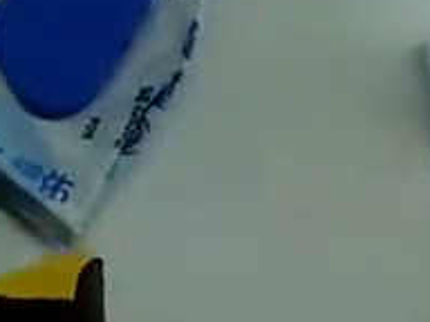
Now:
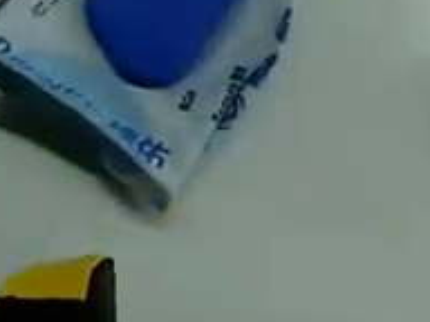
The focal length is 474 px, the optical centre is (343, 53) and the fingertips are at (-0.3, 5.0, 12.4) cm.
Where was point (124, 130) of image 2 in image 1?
[27, 167]
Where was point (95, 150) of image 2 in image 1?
[1, 190]
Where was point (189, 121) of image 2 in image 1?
[92, 150]
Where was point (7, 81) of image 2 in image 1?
out of view
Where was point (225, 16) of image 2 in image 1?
[131, 35]
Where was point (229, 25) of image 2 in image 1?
[135, 44]
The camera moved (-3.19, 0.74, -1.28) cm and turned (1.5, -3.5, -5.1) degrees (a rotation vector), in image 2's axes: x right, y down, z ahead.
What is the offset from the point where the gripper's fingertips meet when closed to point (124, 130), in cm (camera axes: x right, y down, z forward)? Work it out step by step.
Match in image 1: (27, 167)
Lens distortion: too large to triangulate
Estimated depth ~ 17.4 cm
Right of the camera ~ -8.8 cm
Down from the camera ~ 3.1 cm
From the fingertips = (right, down, depth) - fingertips = (-8.8, 3.1, 17.4) - (-0.3, 5.0, 12.4) = (-8.5, -1.9, 5.0) cm
Between the fingers? no
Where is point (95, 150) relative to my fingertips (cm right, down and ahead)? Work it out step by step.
Match in image 1: (1, 190)
Lens distortion: too large to triangulate
Estimated depth ~ 15.8 cm
Right of the camera ~ -9.3 cm
Down from the camera ~ 3.7 cm
From the fingertips = (right, down, depth) - fingertips = (-9.3, 3.7, 15.8) - (-0.3, 5.0, 12.4) = (-9.0, -1.3, 3.4) cm
Between the fingers? no
